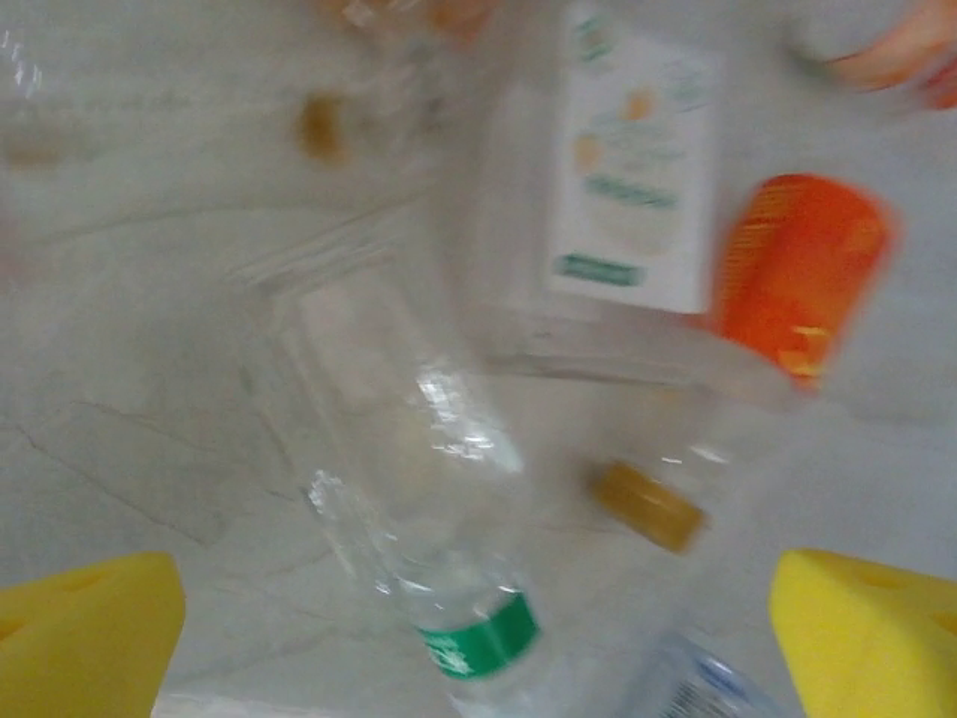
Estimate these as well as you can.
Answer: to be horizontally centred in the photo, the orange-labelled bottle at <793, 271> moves left.
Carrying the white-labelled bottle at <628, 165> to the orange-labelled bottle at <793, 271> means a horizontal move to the right in the frame.
